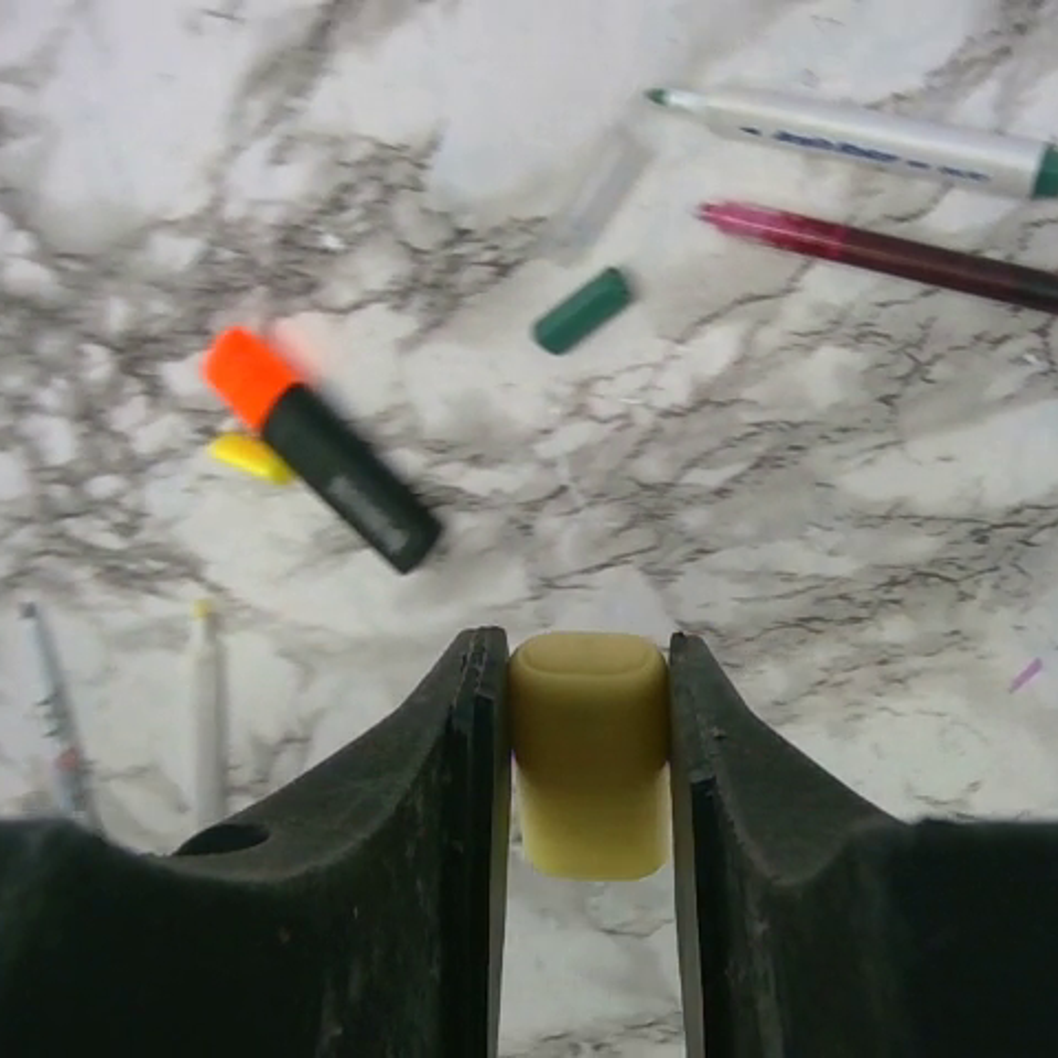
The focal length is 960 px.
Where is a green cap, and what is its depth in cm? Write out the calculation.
Location: (583, 311)
Endpoints: (540, 344), (628, 278)
Apparent size = sqrt((628 - 540)^2 + (344 - 278)^2) = 110 px
Actual size ≈ 3.3 cm
Distance = focal length * actual size / apparent size = 960 * 3.3 / 110 = 28.8 cm
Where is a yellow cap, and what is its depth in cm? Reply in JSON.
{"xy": [589, 750], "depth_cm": 13.5}
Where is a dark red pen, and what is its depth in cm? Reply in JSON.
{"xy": [922, 263], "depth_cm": 24.0}
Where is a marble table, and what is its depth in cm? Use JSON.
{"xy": [922, 508], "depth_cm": 26.0}
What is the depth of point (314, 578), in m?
0.356
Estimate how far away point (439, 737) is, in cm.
9.8
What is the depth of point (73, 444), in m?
0.398
